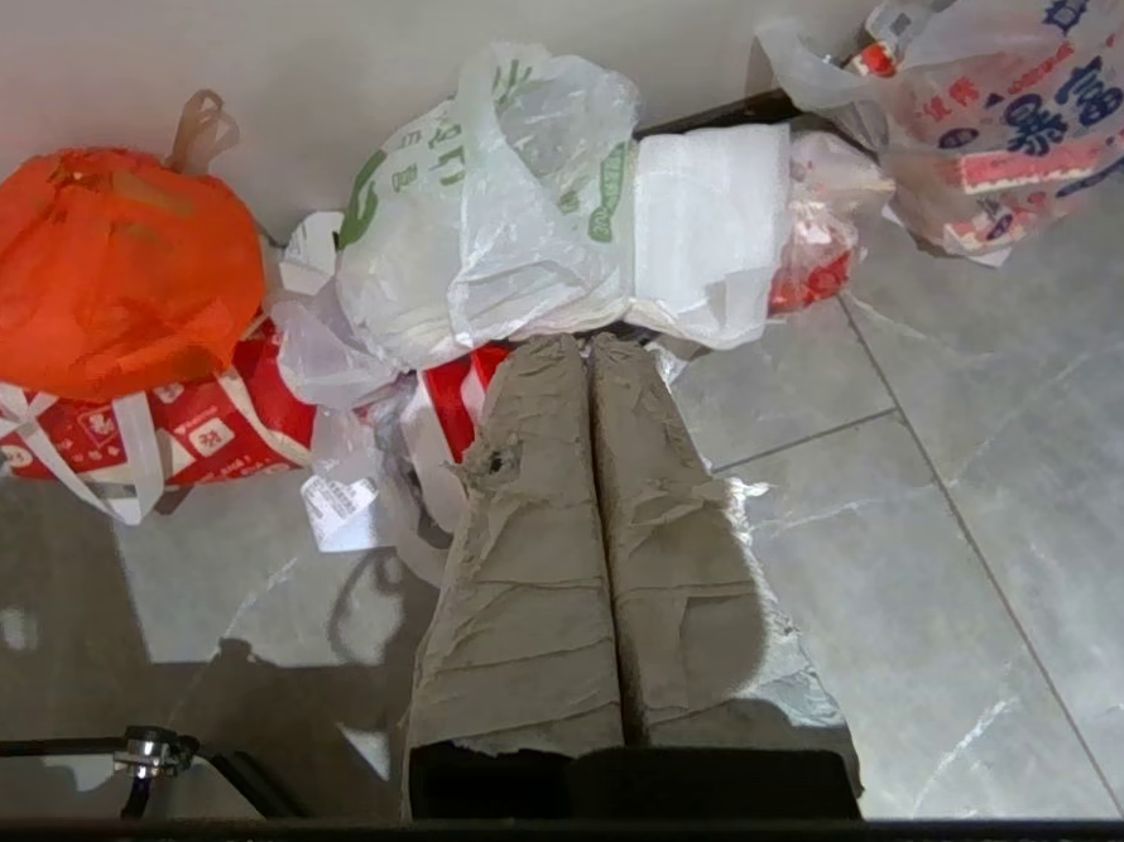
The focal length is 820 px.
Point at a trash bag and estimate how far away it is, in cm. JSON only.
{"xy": [484, 222], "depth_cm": 60.6}
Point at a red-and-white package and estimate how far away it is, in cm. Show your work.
Pixel: (119, 438)
Edges: (4, 458), (303, 402)
Size in pixels = sqrt((303 - 4)^2 + (458 - 402)^2) = 304 px
Real size: about 24.7 cm
Distance from the camera = focal length * real size / size in pixels = 820 * 24.7 / 304 = 66.6 cm
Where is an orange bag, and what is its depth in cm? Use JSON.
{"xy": [85, 269], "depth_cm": 57.6}
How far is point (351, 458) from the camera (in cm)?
76.7
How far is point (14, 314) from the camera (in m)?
0.560
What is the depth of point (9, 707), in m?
0.756
